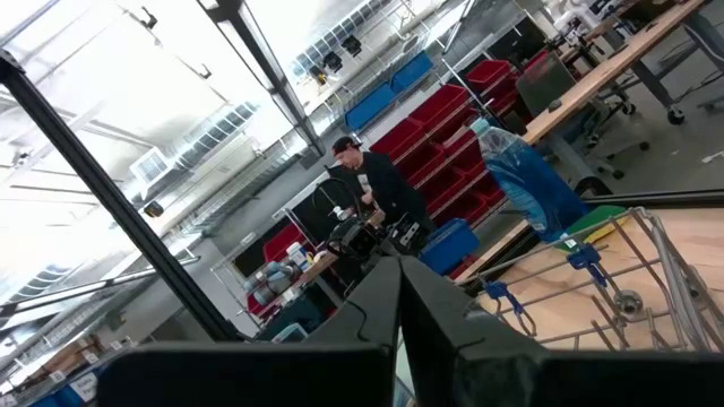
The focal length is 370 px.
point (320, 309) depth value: 97.7 inches
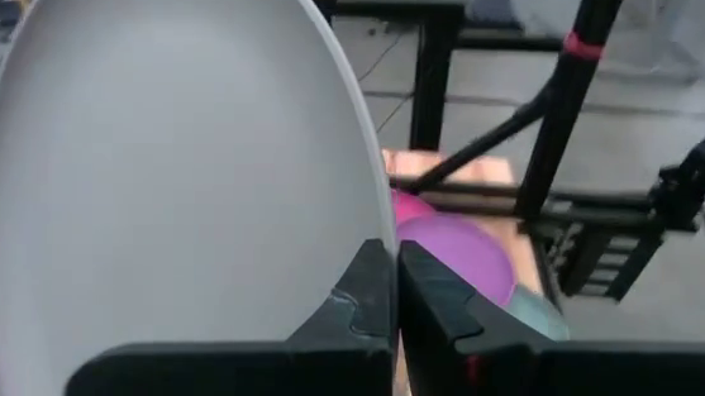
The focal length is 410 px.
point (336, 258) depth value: 4.6 inches
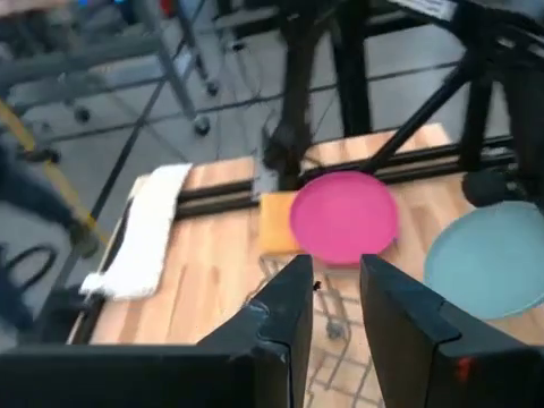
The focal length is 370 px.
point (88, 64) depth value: 98.5 inches
